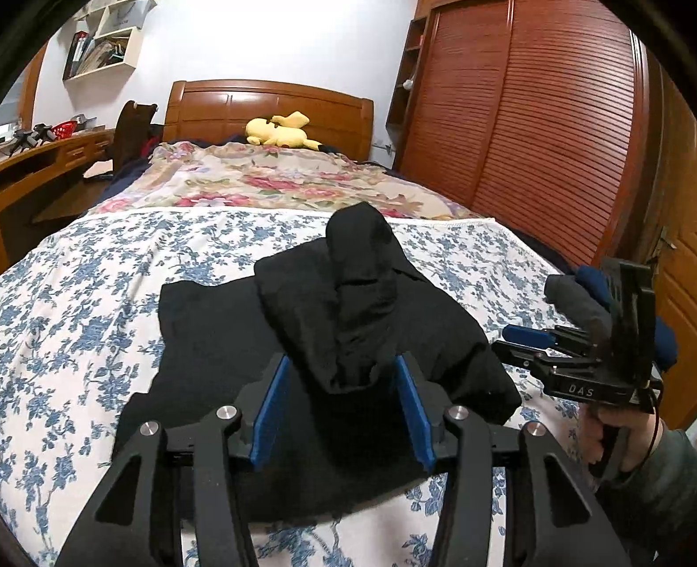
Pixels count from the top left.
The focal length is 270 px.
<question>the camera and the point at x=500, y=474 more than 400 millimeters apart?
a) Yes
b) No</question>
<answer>b</answer>
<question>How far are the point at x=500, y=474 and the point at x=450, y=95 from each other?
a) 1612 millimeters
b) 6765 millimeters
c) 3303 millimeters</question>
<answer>a</answer>
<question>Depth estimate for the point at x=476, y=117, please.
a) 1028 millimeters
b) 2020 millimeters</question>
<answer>a</answer>
